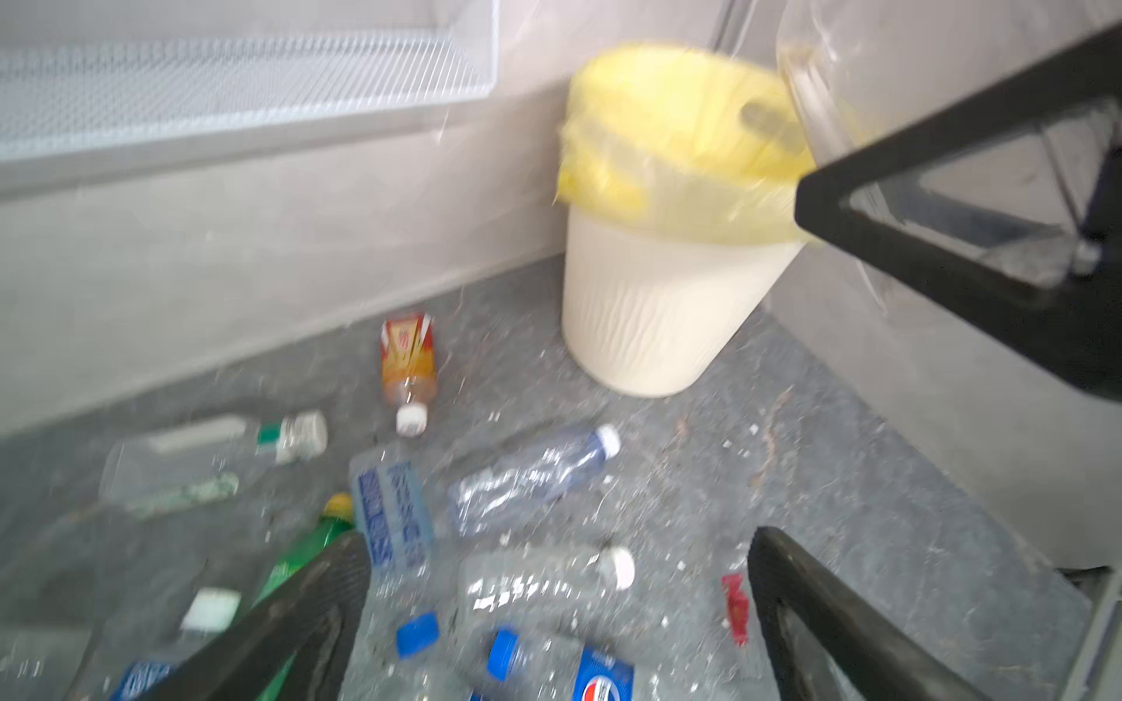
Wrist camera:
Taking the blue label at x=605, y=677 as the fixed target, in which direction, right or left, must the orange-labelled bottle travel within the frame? right
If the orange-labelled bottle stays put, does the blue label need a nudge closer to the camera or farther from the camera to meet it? farther
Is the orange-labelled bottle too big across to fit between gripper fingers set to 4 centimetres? yes
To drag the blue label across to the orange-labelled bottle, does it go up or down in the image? up
